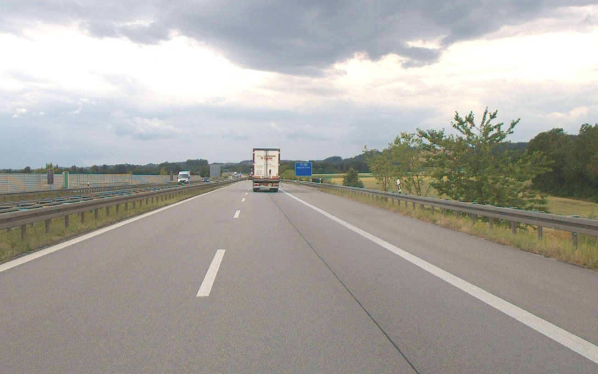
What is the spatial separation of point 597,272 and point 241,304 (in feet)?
21.5

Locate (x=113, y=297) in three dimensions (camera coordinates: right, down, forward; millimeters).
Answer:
(-2307, 1315, 9156)

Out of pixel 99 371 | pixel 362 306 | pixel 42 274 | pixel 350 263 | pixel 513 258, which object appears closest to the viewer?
pixel 99 371

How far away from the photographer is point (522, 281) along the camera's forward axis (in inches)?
444

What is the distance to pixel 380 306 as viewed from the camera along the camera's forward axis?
8855mm

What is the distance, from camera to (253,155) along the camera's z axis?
69.3 metres

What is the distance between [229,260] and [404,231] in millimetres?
9041

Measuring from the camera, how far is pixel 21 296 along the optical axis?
9.17 metres

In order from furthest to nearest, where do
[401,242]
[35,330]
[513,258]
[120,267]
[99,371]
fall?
1. [401,242]
2. [513,258]
3. [120,267]
4. [35,330]
5. [99,371]

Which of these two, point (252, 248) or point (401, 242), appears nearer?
point (252, 248)

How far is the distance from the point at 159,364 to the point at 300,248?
983 cm

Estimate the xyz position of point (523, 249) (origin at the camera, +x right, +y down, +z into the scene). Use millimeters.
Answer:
(4793, 1280, 16157)

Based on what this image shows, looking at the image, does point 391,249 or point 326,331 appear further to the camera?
point 391,249

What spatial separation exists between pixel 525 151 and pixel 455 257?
22098 mm

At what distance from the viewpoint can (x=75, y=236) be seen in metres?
18.4

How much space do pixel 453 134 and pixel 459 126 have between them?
686 mm

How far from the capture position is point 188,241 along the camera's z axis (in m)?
17.2

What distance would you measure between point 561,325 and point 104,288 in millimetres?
5698

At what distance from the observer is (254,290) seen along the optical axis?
9.97 metres

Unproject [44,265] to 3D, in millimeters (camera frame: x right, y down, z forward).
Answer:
(-4313, 1267, 12368)

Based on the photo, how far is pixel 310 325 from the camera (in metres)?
7.65

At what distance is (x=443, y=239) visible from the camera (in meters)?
18.4

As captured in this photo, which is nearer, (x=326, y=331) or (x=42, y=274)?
(x=326, y=331)
